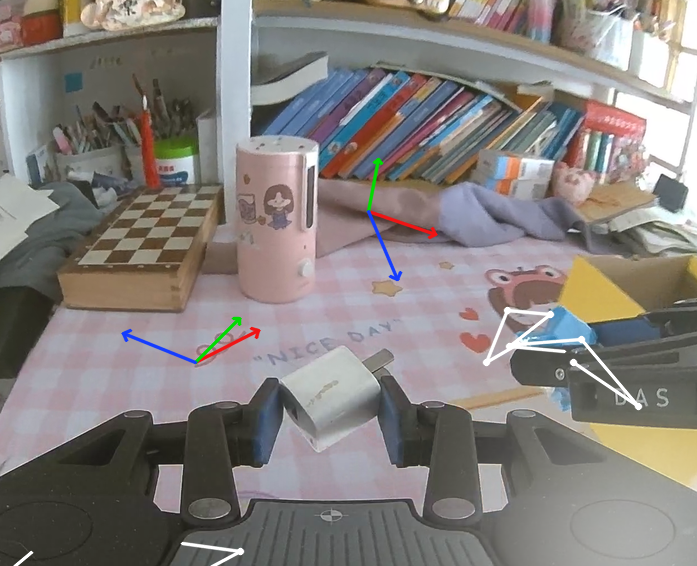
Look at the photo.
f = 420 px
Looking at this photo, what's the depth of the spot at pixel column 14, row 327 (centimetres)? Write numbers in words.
Thirty-four centimetres.
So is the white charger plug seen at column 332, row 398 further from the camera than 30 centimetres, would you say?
No.
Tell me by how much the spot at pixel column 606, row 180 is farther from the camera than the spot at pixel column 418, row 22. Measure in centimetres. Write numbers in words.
Twenty-three centimetres.
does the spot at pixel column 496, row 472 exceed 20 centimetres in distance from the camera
Yes.
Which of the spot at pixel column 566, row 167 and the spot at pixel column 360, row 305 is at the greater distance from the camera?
The spot at pixel column 566, row 167.
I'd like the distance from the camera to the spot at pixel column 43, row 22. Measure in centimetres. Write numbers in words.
Forty-two centimetres.
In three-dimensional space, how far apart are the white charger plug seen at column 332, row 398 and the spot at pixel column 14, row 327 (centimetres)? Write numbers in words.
Forty-one centimetres.
